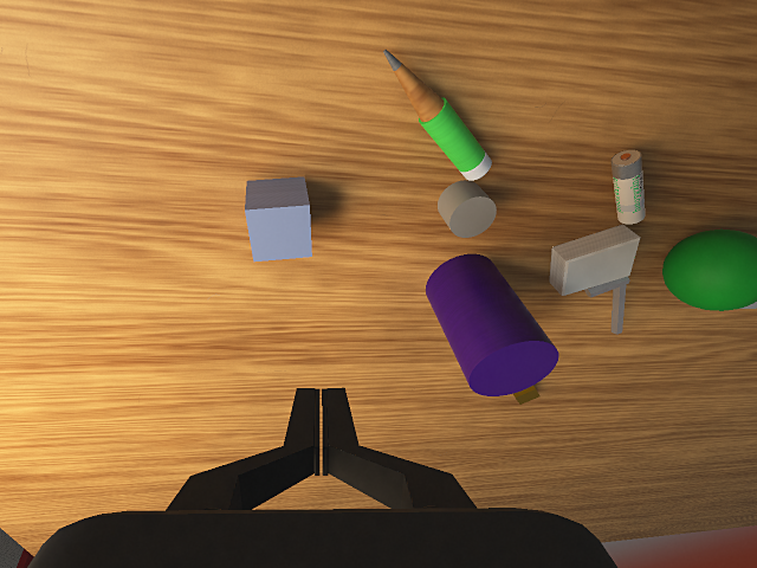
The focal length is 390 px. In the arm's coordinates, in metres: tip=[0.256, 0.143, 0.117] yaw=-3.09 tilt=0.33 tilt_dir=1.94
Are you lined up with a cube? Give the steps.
Cube: at (278, 219)
Where the gripper would land: (295, 209)
Offset right in the image: about -0.009 m
Offset up in the image: about -0.006 m
Image right, in the arm's axes = (cos(yaw), sin(yaw)) = (cos(-3.09), sin(-3.09)) = (-0.999, -0.052)
Image up, in the arm's axes = (-sin(yaw), cos(yaw)) = (0.052, -0.999)
Move = offset right * image right + offset up * image up = -0.009 * (-0.999, -0.052) + (-0.006) * (0.052, -0.999) = (0.009, 0.006) m
Target = tip + move = (0.256, 0.143) + (0.009, 0.006) = (0.265, 0.149) m
Length of the move = sqrt(0.009^2 + 0.006^2) = 0.011 m
Lined up (within 0.02 m)? 0.011 < 0.02, so yes
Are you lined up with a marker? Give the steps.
Marker: at (442, 123)
Where the gripper would land: (295, 209)
Offset right in the image: about 0.077 m
Offset up in the image: about 0.033 m
Image right, in the arm's axes = (cos(yaw), sin(yaw)) = (cos(-3.09), sin(-3.09)) = (-0.999, -0.052)
Image up, in the arm's axes = (-sin(yaw), cos(yaw)) = (0.052, -0.999)
Move = offset right * image right + offset up * image up = 0.077 * (-0.999, -0.052) + 0.033 * (0.052, -0.999) = (-0.075, -0.037) m
Target = tip + move = (0.256, 0.143) + (-0.075, -0.037) = (0.181, 0.106) m
Length of the move = sqrt((-0.075)^2 + (-0.037)^2) = 0.084 m
Lined up (within 0.02 m)? 0.084 >= 0.02, so no
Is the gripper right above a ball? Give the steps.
Ball: at (720, 270)
Where the gripper would land: (295, 209)
Offset right in the image: about 0.270 m
Offset up in the image: about -0.059 m
Image right, in the arm's axes = (cos(yaw), sin(yaw)) = (cos(-3.09), sin(-3.09)) = (-0.999, -0.052)
Image up, in the arm's axes = (-sin(yaw), cos(yaw)) = (0.052, -0.999)
Move = offset right * image right + offset up * image up = 0.270 * (-0.999, -0.052) + (-0.059) * (0.052, -0.999) = (-0.273, 0.045) m
Target = tip + move = (0.256, 0.143) + (-0.273, 0.045) = (-0.017, 0.188) m
Length of the move = sqrt((-0.273)^2 + 0.045^2) = 0.277 m
Lined up (within 0.02 m)? 0.277 >= 0.02, so no
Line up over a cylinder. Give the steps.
Cylinder: at (466, 208)
Where the gripper would land: (295, 209)
Offset right in the image: about 0.098 m
Offset up in the image: about -0.014 m
Image right, in the arm's axes = (cos(yaw), sin(yaw)) = (cos(-3.09), sin(-3.09)) = (-0.999, -0.052)
Image up, in the arm's axes = (-sin(yaw), cos(yaw)) = (0.052, -0.999)
Move = offset right * image right + offset up * image up = 0.098 * (-0.999, -0.052) + (-0.014) * (0.052, -0.999) = (-0.099, 0.009) m
Target = tip + move = (0.256, 0.143) + (-0.099, 0.009) = (0.157, 0.152) m
Length of the move = sqrt((-0.099)^2 + 0.009^2) = 0.099 m
Lined up before the move (within 0.02 m)? 0.099 >= 0.02, so no
